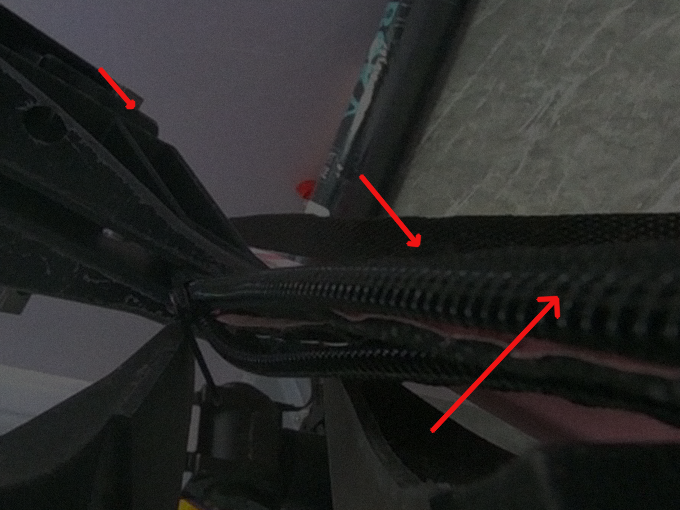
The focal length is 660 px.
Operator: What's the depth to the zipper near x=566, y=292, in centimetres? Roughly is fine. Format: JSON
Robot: {"answer_cm": 8}
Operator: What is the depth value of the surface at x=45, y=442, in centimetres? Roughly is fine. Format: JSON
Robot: {"answer_cm": 8}
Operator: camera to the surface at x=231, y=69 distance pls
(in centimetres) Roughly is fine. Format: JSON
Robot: {"answer_cm": 67}
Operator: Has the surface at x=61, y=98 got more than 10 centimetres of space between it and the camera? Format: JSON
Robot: {"answer": true}
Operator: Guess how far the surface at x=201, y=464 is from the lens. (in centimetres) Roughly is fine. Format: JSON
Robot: {"answer_cm": 45}
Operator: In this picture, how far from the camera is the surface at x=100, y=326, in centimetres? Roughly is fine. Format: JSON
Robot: {"answer_cm": 74}
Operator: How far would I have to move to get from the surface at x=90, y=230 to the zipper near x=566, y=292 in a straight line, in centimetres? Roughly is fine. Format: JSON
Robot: {"answer_cm": 12}
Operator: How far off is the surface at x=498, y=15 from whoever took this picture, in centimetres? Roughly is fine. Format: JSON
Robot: {"answer_cm": 56}
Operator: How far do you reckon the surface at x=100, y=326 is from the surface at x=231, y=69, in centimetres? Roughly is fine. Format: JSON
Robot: {"answer_cm": 33}
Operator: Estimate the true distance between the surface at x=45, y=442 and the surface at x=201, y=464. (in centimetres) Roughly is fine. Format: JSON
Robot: {"answer_cm": 39}
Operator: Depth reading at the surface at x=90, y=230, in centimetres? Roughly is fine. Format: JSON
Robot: {"answer_cm": 15}
